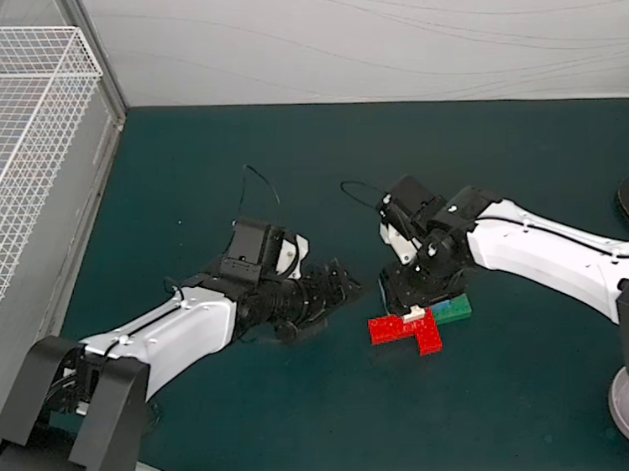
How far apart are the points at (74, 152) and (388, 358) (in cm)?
51.2
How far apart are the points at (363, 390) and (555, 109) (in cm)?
66.1
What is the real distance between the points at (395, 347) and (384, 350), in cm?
1.8
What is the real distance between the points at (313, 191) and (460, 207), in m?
0.242
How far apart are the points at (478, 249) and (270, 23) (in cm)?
64.8
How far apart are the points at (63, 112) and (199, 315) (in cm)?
32.8
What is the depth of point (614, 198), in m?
1.089
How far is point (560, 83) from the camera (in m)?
1.253
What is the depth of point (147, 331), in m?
0.536
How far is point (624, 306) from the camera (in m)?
0.504
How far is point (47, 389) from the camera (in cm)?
45.7
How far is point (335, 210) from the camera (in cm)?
84.0
